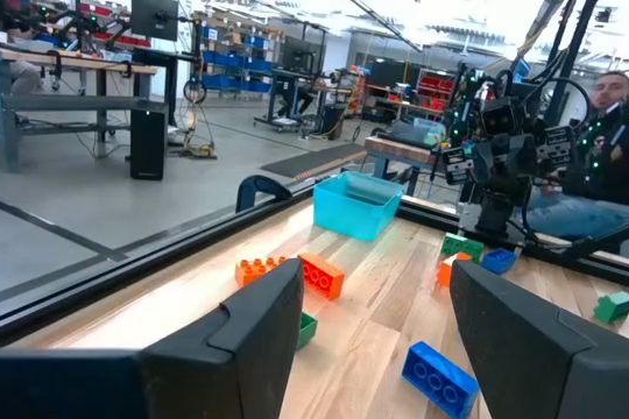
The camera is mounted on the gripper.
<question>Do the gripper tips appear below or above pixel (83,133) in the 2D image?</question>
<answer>The gripper tips appear below pixel (83,133) in the 2D image.</answer>
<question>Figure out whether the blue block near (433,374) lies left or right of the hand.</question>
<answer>Right, I think.</answer>
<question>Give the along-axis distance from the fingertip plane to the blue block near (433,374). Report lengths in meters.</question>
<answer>Close to 0.161 m.</answer>
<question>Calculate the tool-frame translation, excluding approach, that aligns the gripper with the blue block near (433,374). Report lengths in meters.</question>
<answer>Shift 0.062 m right and 0.186 m down.</answer>
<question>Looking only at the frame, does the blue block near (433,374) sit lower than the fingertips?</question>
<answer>Yes.</answer>
